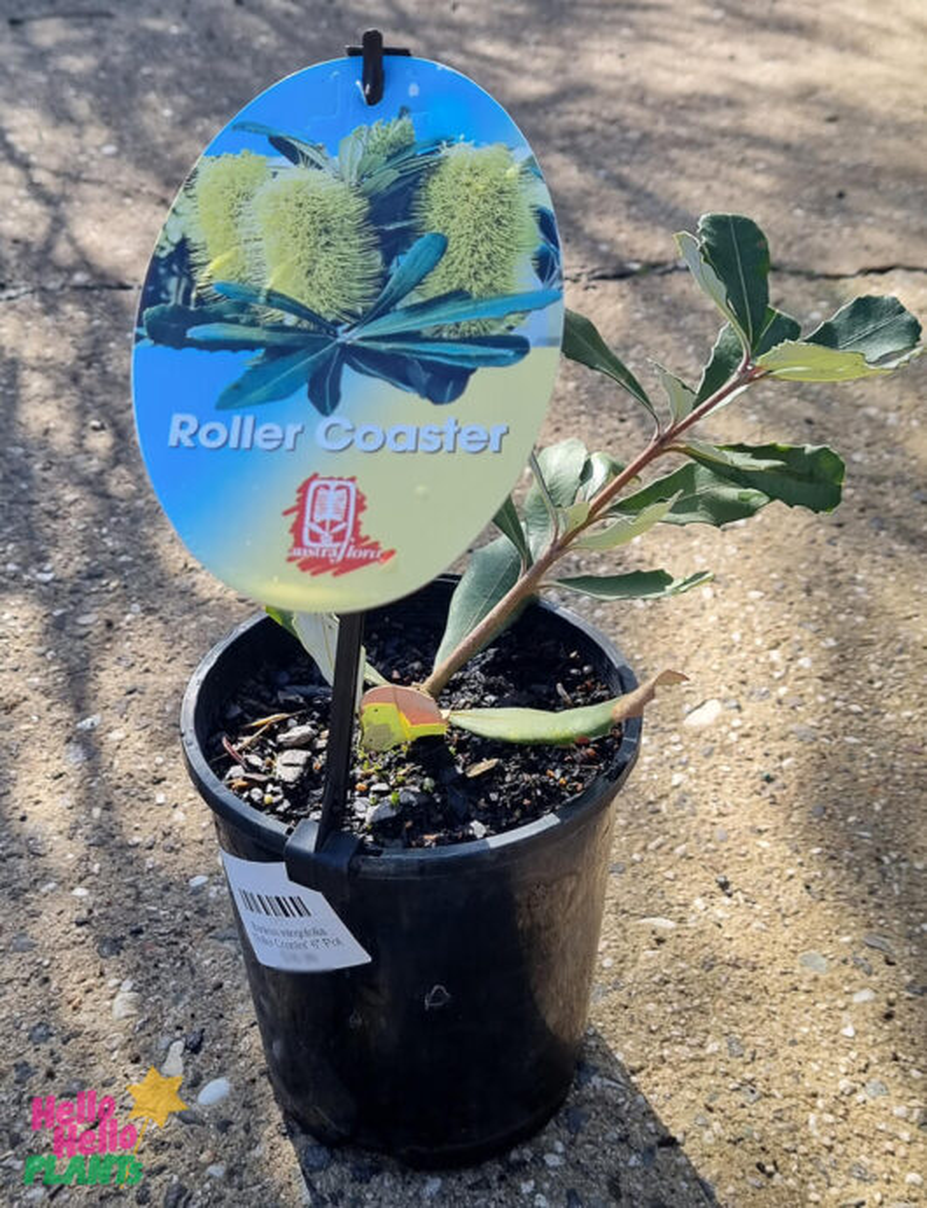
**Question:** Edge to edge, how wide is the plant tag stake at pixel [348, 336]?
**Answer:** About 0.109 meters

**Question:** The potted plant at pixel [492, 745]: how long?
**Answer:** About 0.298 meters

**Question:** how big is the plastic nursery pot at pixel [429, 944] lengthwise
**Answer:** About 0.166 meters

